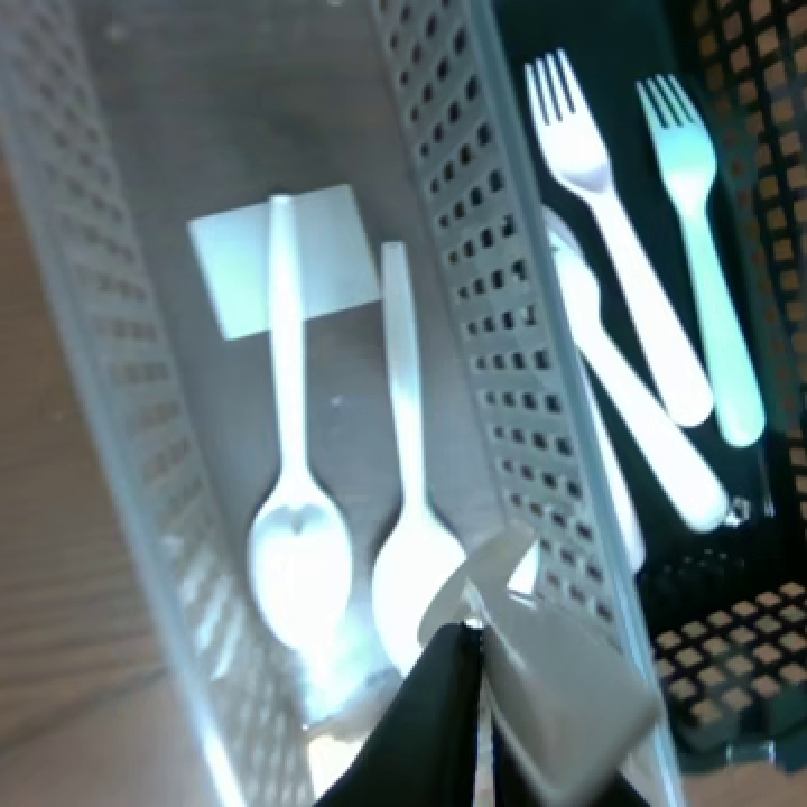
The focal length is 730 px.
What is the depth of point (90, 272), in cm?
19.3
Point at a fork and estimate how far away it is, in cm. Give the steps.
Pixel: (568, 135)
Endpoints: (534, 60), (693, 424)
Size in pixels = sqrt((693 - 534)^2 + (424 - 60)^2) = 397 px
True size ≈ 15.9 cm
Distance = focal length * true size / size in pixels = 730 * 15.9 / 397 = 29.2 cm
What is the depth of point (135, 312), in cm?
22.8
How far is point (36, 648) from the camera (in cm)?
25.5
